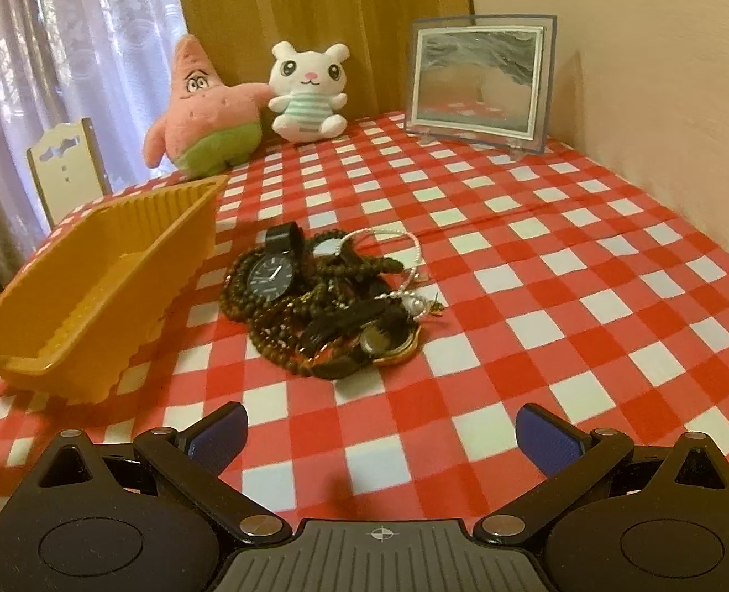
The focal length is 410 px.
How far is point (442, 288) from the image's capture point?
27.9 centimetres

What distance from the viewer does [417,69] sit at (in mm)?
512

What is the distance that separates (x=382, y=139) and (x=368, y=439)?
1.619 ft

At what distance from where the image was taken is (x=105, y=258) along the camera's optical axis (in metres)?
0.423

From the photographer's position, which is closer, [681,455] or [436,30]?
[681,455]

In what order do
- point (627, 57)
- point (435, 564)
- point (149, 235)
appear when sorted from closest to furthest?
point (435, 564) < point (627, 57) < point (149, 235)

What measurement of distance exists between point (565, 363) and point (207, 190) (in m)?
0.353

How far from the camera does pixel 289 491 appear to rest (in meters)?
0.177

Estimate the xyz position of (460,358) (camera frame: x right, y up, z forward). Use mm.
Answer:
(54, -35, 225)

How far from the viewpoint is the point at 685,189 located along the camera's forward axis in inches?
11.30

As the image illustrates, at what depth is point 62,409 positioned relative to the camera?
0.249 metres

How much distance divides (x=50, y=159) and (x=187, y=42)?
4.122 feet

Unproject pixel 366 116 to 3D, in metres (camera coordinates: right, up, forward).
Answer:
(0.002, 0.331, 0.712)

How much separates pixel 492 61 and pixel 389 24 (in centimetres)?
29.2

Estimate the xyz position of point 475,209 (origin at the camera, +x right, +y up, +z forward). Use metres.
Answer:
(0.101, 0.080, 0.363)

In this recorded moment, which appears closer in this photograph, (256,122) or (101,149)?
(256,122)

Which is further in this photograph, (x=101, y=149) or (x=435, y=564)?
(x=101, y=149)

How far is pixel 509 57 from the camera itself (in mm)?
411

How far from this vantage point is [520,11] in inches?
18.51

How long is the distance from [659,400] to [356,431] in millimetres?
160

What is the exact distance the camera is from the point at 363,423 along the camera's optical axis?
20.3cm

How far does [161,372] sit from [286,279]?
0.113 metres

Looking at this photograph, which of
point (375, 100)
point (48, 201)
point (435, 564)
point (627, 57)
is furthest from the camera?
point (48, 201)
